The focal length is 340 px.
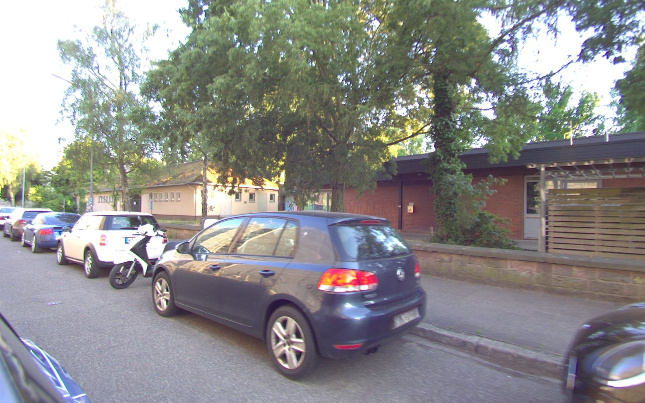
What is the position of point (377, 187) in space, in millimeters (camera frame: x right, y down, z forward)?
(1706, -356, 9500)

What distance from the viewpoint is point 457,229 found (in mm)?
9957

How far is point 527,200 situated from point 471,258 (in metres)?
10.9

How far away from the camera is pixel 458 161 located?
10.7 meters

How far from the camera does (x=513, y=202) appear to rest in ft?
49.8

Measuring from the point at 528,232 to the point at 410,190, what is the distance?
309 inches

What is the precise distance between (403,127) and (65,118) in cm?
2120

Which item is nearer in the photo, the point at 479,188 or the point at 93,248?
the point at 93,248

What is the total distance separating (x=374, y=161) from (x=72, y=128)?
21.6 m

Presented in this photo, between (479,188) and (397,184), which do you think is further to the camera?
(397,184)

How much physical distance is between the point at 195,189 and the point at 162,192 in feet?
20.8

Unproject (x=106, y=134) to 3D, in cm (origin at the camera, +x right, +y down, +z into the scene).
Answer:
(-1343, -408, 2133)

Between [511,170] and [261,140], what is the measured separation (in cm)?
1180

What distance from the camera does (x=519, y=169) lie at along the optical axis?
49.9ft

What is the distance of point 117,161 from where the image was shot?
70.5 feet

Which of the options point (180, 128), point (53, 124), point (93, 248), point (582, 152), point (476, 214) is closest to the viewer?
point (93, 248)

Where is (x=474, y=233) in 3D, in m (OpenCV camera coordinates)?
(4.66, 0.96, 9.93)

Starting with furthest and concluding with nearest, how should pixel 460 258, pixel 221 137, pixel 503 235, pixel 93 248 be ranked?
1. pixel 503 235
2. pixel 221 137
3. pixel 93 248
4. pixel 460 258

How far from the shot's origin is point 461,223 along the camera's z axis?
988cm

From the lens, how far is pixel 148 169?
76.0 ft

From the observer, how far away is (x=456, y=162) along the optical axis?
10654 mm

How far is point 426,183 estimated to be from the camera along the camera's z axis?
21276 mm

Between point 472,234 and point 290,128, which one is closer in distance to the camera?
point 472,234
